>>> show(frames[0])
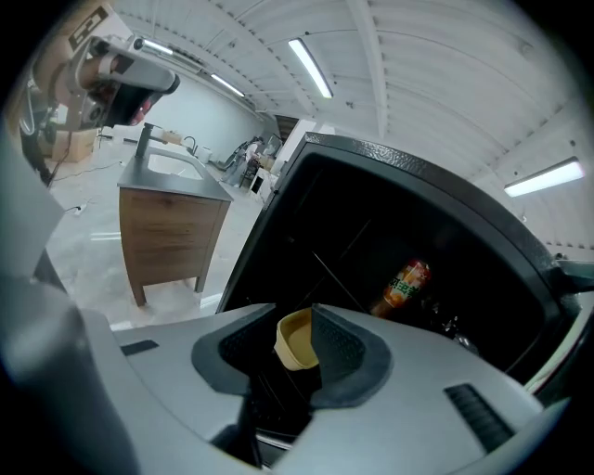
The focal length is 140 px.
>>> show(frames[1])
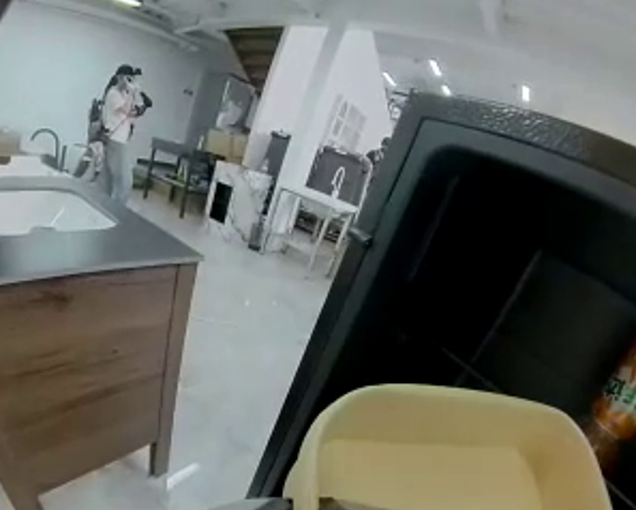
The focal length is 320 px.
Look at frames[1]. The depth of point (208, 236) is 3.7 m.
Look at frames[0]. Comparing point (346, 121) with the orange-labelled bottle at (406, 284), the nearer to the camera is the orange-labelled bottle at (406, 284).
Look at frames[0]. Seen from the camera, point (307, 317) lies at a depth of 0.3 m.
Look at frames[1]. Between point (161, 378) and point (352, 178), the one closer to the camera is point (161, 378).
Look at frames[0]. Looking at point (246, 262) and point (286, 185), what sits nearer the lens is point (286, 185).
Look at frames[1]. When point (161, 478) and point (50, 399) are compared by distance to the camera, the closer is point (50, 399).
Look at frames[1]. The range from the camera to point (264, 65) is 4.9 m.
